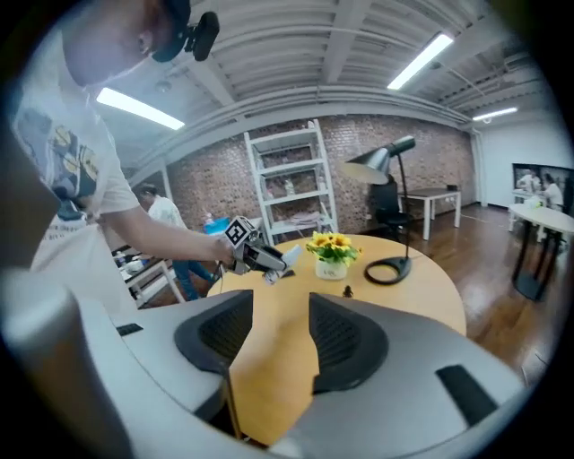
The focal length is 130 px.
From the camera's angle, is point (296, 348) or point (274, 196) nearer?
point (296, 348)

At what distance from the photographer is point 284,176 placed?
2.365m

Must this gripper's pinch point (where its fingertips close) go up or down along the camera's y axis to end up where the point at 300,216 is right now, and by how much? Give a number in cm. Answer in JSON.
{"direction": "up", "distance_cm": 16.3}

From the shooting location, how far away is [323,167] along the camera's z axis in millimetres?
2271

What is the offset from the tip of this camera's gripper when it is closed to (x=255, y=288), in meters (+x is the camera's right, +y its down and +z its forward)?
(-0.119, 0.224, 0.436)

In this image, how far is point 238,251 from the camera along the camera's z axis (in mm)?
342

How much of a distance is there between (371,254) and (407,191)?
2.815 meters

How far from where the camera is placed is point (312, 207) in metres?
2.461

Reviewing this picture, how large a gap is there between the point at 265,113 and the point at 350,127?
160.2 centimetres

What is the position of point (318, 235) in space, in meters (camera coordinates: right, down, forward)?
(0.138, 0.046, 0.530)

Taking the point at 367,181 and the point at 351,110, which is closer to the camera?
the point at 367,181

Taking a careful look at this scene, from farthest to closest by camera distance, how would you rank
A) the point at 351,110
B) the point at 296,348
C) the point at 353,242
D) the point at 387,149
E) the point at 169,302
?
the point at 351,110, the point at 169,302, the point at 353,242, the point at 387,149, the point at 296,348

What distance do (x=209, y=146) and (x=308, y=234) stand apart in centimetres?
268.3

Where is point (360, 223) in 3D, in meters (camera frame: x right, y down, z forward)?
(1.505, -0.006, 2.449)

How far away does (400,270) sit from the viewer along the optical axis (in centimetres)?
39.6

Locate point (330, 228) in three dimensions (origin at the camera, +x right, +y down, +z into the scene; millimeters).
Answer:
(868, 79, 2468)

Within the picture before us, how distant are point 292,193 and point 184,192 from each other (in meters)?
2.435

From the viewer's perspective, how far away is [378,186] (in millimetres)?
1985

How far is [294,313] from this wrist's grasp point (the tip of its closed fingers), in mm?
359

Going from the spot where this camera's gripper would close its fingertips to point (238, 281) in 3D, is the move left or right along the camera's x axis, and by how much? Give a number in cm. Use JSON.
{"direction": "left", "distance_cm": 21.8}

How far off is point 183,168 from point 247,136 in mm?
1879

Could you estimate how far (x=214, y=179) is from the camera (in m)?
2.459

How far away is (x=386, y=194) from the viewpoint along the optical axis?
1.958 m

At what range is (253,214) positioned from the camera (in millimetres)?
2567

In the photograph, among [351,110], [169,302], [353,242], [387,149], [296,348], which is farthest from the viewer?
[351,110]

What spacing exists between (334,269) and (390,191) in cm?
230.3

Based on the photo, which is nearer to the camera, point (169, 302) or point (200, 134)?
point (169, 302)
